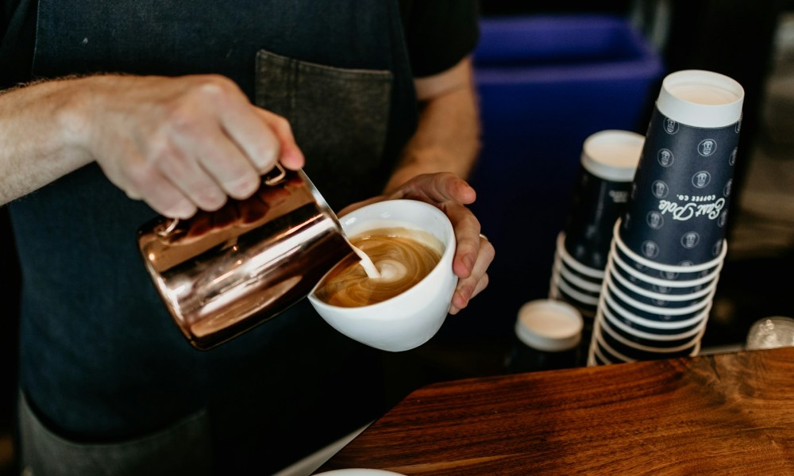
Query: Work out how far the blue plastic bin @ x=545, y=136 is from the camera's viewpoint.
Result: 133.4 centimetres.
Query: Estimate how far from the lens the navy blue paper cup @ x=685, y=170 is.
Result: 69.6 centimetres.
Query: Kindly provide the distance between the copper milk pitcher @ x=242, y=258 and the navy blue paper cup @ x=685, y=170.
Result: 29.3 centimetres.
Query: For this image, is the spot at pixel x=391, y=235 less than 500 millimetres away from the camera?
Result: No.
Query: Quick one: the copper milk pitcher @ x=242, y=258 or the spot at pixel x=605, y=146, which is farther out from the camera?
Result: The spot at pixel x=605, y=146.
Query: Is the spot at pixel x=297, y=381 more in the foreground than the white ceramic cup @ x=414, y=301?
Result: No.
